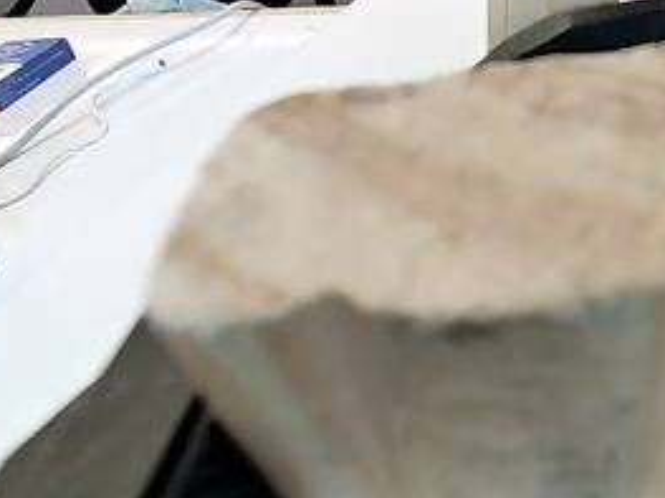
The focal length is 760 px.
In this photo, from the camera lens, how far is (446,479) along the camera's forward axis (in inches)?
2.48

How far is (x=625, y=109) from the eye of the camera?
0.059 meters

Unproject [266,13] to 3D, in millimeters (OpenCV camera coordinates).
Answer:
(-56, -206, 685)

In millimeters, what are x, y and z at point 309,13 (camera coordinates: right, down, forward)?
(-19, -202, 664)

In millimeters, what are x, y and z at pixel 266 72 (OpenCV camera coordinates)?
(-47, -131, 583)

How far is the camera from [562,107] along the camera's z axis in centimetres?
6.1

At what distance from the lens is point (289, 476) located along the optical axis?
7.0 centimetres

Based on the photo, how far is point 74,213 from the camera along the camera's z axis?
19.02 inches

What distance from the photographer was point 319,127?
0.068 m

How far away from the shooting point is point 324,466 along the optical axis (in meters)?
0.067

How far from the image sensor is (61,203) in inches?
19.49

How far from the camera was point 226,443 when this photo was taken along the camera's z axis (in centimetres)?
6.7
